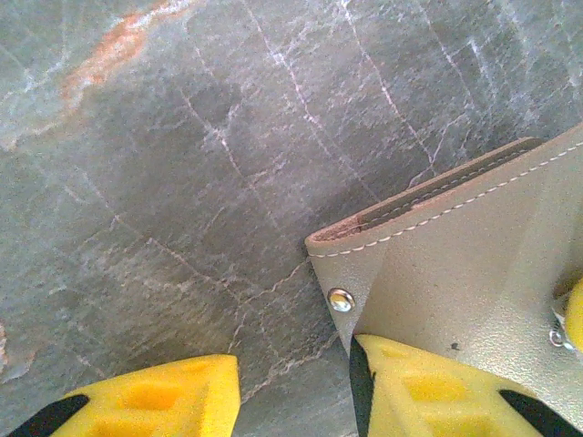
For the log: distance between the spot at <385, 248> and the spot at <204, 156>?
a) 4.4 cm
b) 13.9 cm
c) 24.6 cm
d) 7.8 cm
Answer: a) 4.4 cm
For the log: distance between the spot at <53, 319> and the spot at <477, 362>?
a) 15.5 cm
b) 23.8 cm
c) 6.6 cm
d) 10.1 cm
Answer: d) 10.1 cm
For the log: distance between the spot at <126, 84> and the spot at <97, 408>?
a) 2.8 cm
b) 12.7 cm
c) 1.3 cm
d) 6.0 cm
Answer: d) 6.0 cm
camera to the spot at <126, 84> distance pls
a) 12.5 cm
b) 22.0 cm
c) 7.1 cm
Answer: c) 7.1 cm
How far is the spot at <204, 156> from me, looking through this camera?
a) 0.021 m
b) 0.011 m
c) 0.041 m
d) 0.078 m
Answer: d) 0.078 m
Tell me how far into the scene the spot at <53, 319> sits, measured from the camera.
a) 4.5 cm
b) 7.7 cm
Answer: b) 7.7 cm
